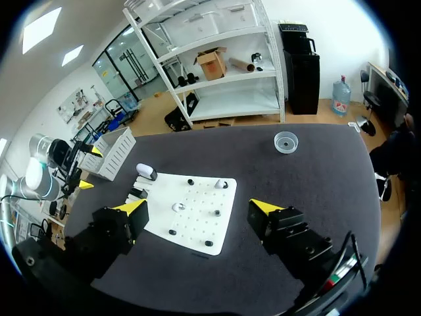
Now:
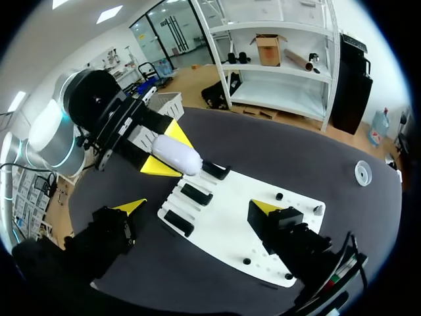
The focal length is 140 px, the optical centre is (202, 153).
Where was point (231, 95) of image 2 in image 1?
[189, 115]
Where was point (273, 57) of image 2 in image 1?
[217, 70]
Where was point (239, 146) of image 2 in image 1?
[168, 156]
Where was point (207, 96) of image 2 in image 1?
[169, 121]
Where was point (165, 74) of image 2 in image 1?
[131, 108]
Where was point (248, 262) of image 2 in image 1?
[173, 233]
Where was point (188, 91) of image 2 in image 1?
[154, 120]
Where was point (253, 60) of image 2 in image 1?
[201, 77]
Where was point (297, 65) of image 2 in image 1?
[240, 70]
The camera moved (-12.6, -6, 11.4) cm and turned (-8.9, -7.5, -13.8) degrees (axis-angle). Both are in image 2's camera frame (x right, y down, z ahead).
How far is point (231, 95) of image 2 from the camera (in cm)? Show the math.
Same point in image 1: (189, 115)
Lens distortion: too large to triangulate
Depth ≈ 156.0 cm
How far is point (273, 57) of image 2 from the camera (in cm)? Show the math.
Same point in image 1: (217, 70)
Lens distortion: too large to triangulate
Depth ≈ 82.5 cm
